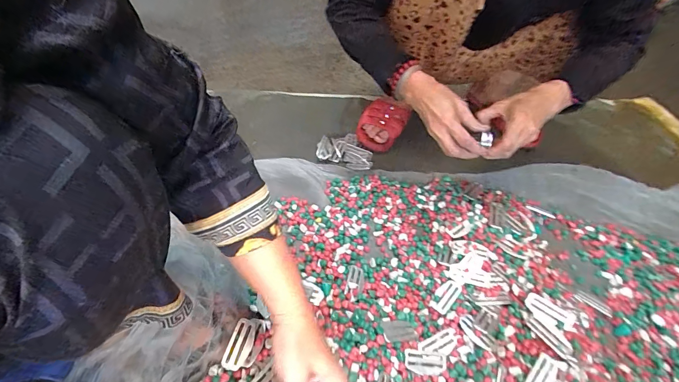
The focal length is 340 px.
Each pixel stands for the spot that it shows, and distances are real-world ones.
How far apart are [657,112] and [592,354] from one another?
2.616 feet

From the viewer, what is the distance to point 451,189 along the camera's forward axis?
2.161 feet

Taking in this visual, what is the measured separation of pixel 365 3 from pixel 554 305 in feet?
1.773

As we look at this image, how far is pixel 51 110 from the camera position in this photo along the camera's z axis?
151 mm

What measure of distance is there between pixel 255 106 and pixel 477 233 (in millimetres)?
578

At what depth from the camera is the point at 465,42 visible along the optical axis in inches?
25.55

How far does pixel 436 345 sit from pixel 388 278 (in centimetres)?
11.6

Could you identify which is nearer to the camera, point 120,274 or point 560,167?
point 120,274

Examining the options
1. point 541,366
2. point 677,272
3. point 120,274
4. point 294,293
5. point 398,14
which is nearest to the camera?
point 120,274

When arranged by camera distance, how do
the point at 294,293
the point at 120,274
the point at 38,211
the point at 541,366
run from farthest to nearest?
the point at 541,366
the point at 294,293
the point at 120,274
the point at 38,211

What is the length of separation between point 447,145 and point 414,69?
128mm

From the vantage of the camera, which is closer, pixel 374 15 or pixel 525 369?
pixel 525 369

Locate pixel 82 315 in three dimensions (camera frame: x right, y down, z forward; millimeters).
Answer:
(-146, 70, 192)

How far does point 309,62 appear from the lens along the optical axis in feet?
3.980

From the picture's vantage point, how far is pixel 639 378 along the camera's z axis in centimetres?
48.0

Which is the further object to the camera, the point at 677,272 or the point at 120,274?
the point at 677,272

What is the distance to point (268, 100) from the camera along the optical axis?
830mm

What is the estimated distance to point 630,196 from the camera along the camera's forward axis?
2.095 ft

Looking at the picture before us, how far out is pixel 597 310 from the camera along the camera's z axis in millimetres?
538

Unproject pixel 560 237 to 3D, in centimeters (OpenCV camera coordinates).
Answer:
(41.2, 8.7, 63.0)

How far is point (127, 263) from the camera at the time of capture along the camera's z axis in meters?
0.204

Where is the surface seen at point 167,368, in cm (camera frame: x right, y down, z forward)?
(-18.4, 19.1, 36.3)

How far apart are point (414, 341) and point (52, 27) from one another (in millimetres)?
488
